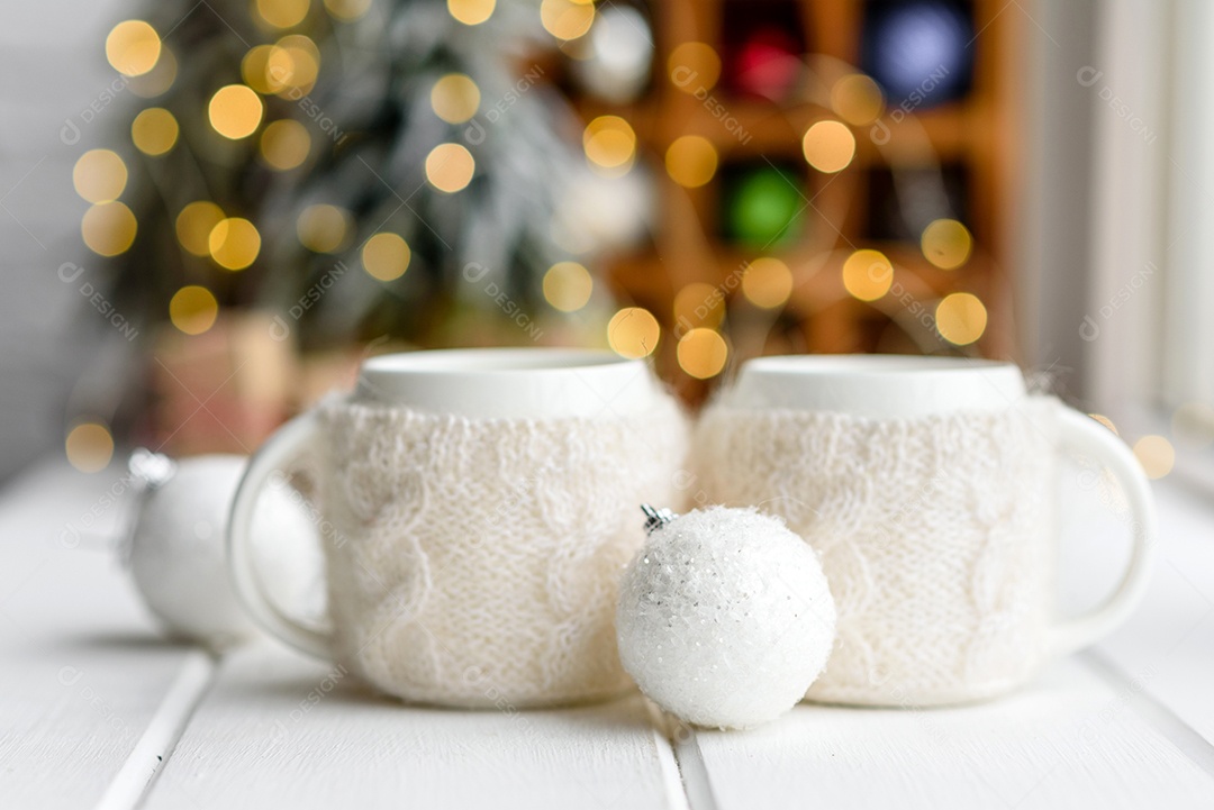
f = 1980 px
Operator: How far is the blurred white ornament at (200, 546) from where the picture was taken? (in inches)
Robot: 24.1 inches
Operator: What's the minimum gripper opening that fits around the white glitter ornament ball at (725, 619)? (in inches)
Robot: 2.2 inches
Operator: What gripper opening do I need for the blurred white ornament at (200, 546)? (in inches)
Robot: 2.3 inches
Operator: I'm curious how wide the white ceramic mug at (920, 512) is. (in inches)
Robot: 4.7 inches
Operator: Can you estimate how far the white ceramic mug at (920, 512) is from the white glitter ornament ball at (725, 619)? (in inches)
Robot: 2.7 inches
